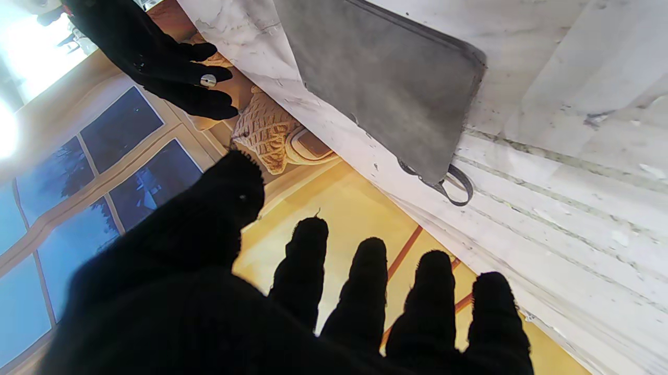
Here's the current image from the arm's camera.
Q1. Find the pouch. Give the pixel, then the depth in cm.
A1. (x=381, y=77), 28.2 centimeters

Q2. Estimate depth: the surface at (x=264, y=159).
A2. approx. 66.9 centimeters

